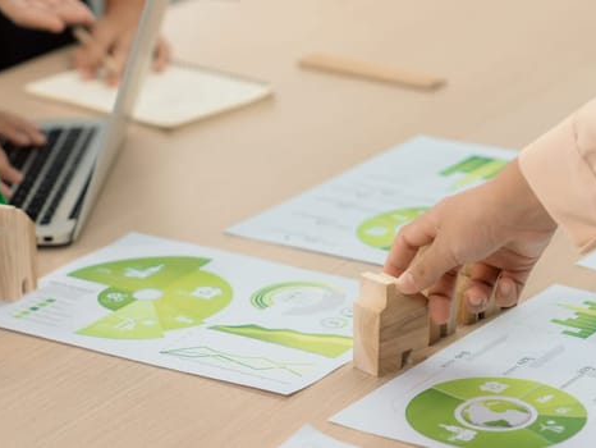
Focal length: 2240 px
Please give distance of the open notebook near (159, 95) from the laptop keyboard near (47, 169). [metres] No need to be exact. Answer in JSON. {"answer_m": 0.3}
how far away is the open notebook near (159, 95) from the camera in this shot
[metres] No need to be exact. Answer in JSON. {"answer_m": 2.4}
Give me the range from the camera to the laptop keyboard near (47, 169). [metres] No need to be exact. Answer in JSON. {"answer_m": 2.1}
